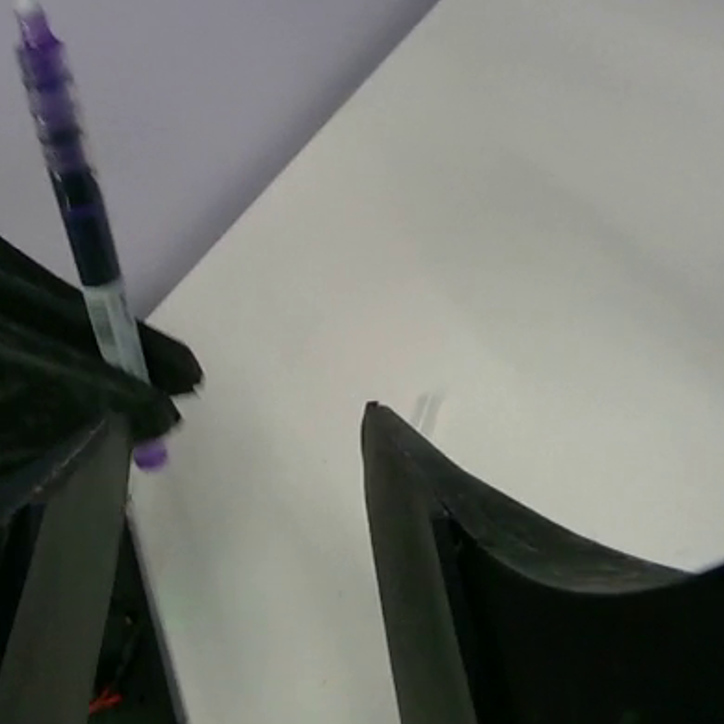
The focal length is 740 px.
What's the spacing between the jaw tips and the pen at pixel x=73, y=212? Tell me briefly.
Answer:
Approximately 56 millimetres.
